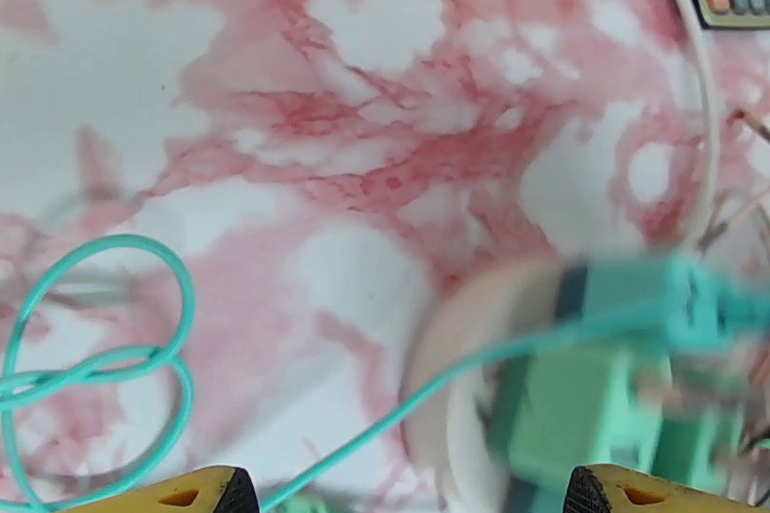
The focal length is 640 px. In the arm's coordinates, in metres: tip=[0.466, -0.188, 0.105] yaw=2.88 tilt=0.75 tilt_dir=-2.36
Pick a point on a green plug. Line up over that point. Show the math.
Green plug: at (676, 311)
Spot straight below the gripper: (233, 383)
Error right in the picture ≈ 0.085 m
Error up in the picture ≈ 0.022 m
Picture right, in the arm's axes = (cos(yaw), sin(yaw)) = (cos(2.88), sin(2.88)) = (-0.966, 0.259)
Picture up, in the arm's axes = (-sin(yaw), cos(yaw)) = (-0.259, -0.966)
Move = error right × picture right + error up × picture up = 0.085 × (-0.966, 0.259) + 0.022 × (-0.259, -0.966) = (-0.088, 0.001) m
Target = tip + move = (0.466, -0.188) + (-0.088, 0.001) = (0.378, -0.187) m
Distance to move = √((-0.088)² + 0.001²) = 0.088 m
Lined up before moving (within 0.02 m)? 0.088 ≥ 0.02, so no
